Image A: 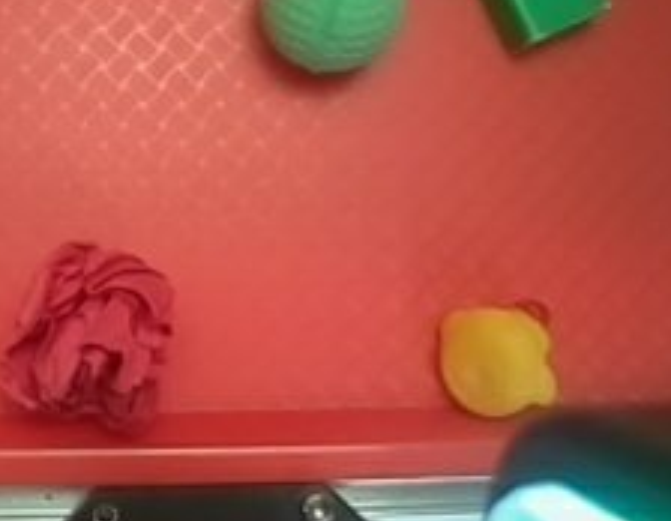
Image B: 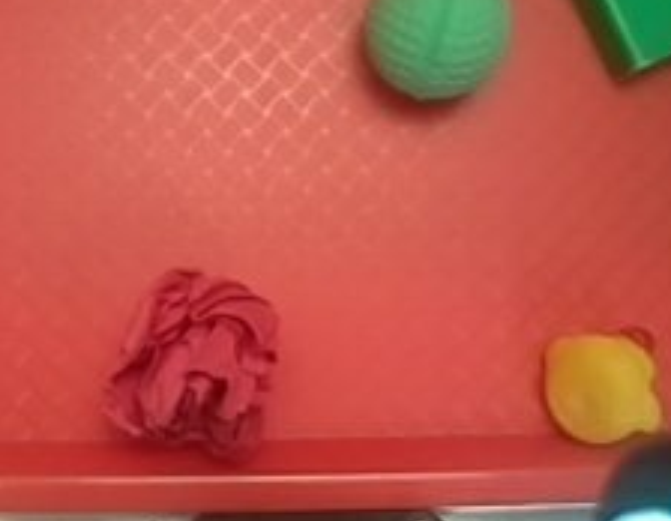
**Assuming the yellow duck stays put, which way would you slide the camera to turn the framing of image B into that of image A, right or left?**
Right.

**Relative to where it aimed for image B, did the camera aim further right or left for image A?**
Right.

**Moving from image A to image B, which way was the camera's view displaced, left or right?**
Left.

